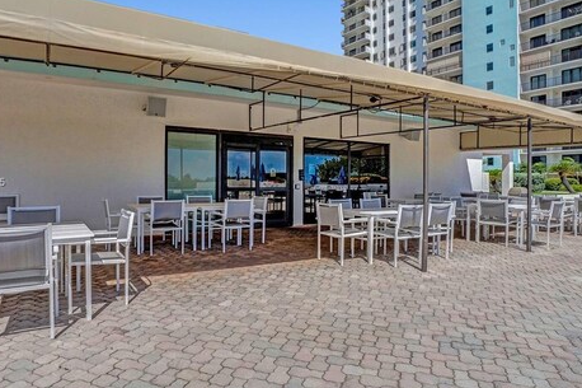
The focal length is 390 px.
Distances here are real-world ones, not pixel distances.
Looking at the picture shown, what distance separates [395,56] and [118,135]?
53.8 metres

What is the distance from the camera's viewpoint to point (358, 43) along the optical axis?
195ft

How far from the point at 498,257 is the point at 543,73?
135 ft

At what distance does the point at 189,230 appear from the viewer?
318 inches

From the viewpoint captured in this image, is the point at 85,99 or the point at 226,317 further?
the point at 85,99

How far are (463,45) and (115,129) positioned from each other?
45.7 m

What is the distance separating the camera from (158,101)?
762cm

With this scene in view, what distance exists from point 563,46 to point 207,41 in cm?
4545

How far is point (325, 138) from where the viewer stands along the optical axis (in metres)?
10.5

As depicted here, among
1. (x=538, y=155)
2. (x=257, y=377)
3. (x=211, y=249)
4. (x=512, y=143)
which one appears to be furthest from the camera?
(x=538, y=155)

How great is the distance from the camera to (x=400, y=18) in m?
54.2

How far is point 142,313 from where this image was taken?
133 inches

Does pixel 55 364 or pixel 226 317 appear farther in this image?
pixel 226 317

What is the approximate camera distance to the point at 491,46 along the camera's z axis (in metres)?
42.3

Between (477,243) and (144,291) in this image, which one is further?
(477,243)

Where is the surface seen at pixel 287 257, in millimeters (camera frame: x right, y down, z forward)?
(-72, 967, 6070)

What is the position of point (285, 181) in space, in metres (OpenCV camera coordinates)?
(-0.18, -0.33, 9.93)

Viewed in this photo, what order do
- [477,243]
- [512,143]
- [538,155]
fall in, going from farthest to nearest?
[538,155] → [512,143] → [477,243]

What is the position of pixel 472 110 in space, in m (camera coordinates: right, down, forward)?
(3.80, -1.80, 8.77)

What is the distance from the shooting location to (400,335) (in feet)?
10.5

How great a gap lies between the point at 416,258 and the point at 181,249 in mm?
3737

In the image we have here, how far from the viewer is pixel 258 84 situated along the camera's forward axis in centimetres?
767

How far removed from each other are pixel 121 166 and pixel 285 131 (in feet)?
13.3
